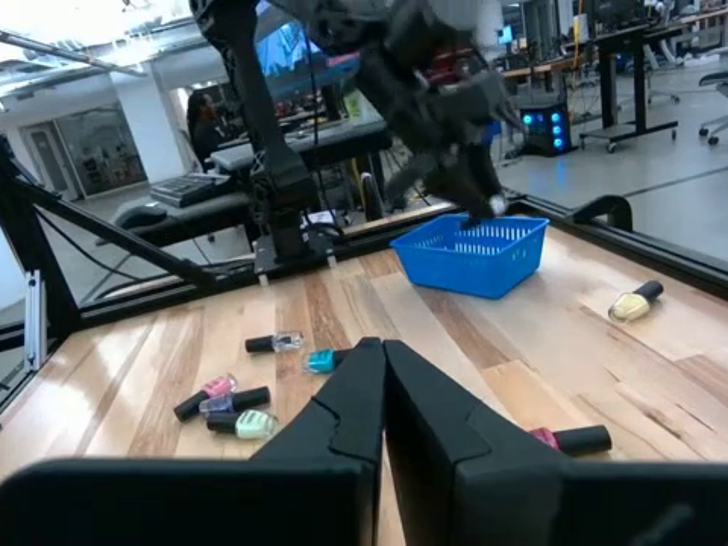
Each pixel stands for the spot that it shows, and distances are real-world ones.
est. distance pixel 349,161 to pixel 46,452:
99.9cm
est. distance pixel 144,105 to pixel 109,329:
447.0cm
est. distance pixel 75,108 to pixel 628,434:
510.3cm
